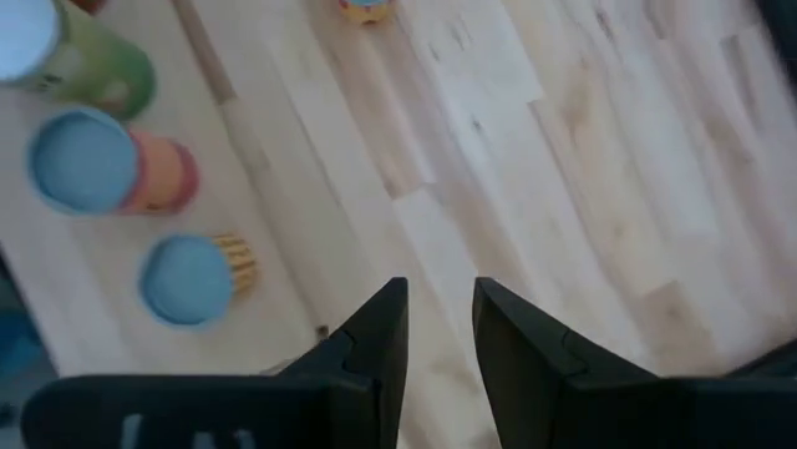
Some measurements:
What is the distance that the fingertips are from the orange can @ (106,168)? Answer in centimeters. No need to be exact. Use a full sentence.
Measured from the fingertips, the orange can @ (106,168) is 24 cm away.

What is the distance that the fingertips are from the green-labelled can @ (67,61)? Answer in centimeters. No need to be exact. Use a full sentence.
Measured from the fingertips, the green-labelled can @ (67,61) is 27 cm away.

